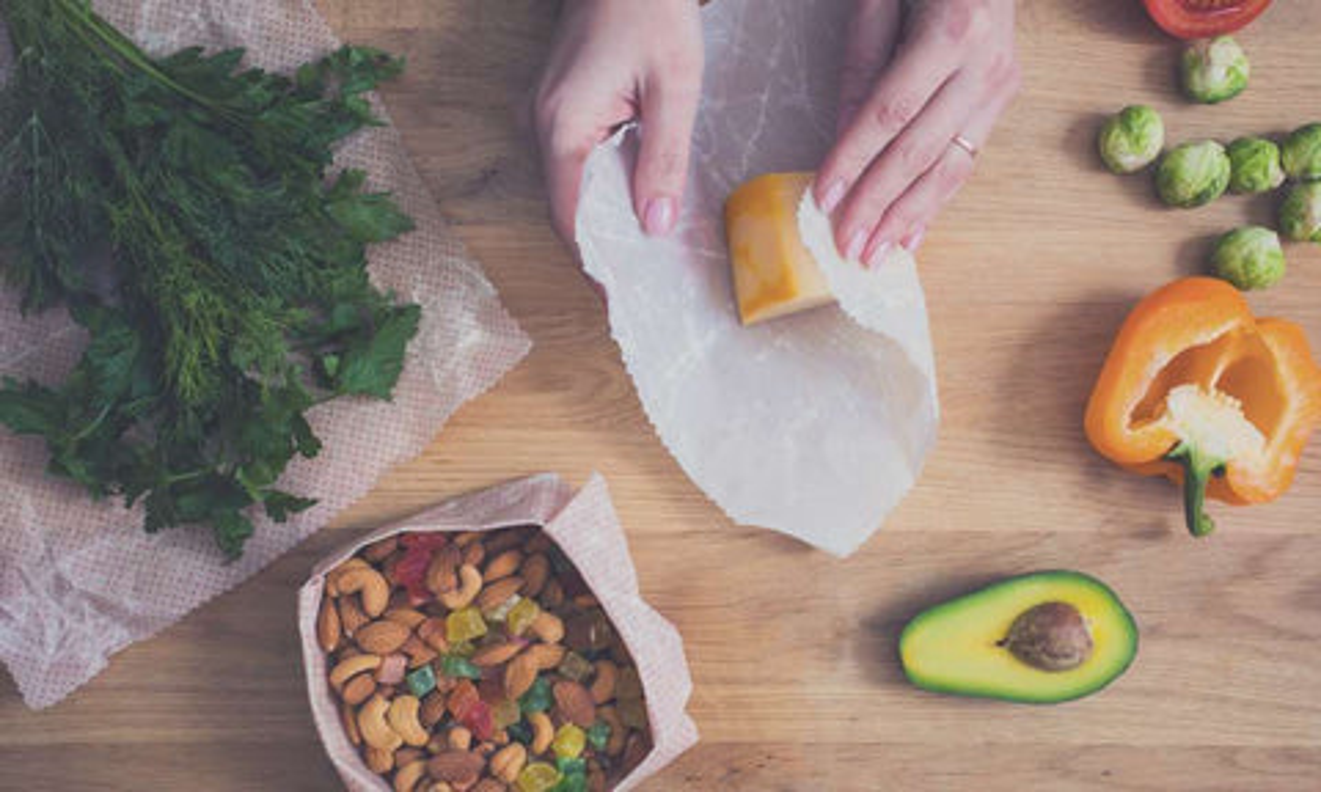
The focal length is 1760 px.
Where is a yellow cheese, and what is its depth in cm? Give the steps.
Pixel: (771, 248)
Opposite edges: (763, 177), (780, 314)
Size in the image = sqrt((780 - 763)**2 + (314 - 177)**2) = 138 px
Physical size ~ 5.8 cm
Distance = focal length * physical size / size in the image = 1760 * 5.8 / 138 = 74.0 cm
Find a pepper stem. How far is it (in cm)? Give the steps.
Pixel: (1195, 485)
Opposite edges: (1190, 444), (1201, 534)
Size in the image = sqrt((1201 - 1190)**2 + (534 - 444)**2) = 91 px
Physical size ~ 4.0 cm
Distance = focal length * physical size / size in the image = 1760 * 4.0 / 91 = 77.4 cm
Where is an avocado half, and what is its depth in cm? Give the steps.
Pixel: (986, 642)
Opposite edges: (901, 653), (1135, 628)
Size in the image = sqrt((1135 - 901)**2 + (653 - 628)**2) = 235 px
Physical size ~ 10.5 cm
Distance = focal length * physical size / size in the image = 1760 * 10.5 / 235 = 78.6 cm
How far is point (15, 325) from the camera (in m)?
0.78
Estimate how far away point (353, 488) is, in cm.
78.4
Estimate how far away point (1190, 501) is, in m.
0.78
